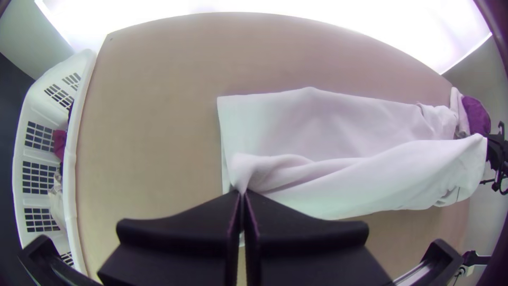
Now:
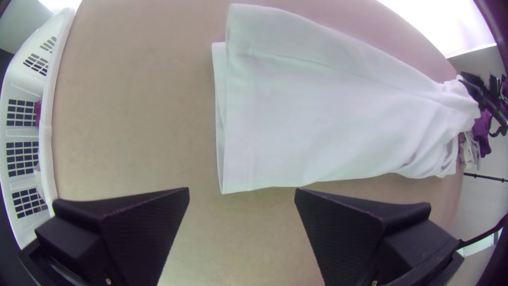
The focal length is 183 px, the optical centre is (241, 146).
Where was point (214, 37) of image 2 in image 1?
[221, 90]
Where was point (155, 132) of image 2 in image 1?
[171, 170]
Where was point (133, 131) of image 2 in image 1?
[152, 167]
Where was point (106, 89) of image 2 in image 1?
[129, 130]
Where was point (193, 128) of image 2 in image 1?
[203, 167]
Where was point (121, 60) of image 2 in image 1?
[142, 106]
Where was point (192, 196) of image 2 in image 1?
hidden
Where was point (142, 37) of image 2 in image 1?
[159, 88]
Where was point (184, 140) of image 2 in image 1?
[195, 177]
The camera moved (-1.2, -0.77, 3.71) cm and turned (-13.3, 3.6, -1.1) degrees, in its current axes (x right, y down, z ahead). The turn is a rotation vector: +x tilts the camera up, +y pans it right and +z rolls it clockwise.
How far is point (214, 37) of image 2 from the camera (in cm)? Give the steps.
Match in image 1: (221, 90)
Lens distortion: too large to triangulate
Depth by eye ≈ 17.6 cm
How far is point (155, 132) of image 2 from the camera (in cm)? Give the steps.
Match in image 1: (171, 170)
Lens distortion: too large to triangulate
Depth by eye ≈ 17.3 cm
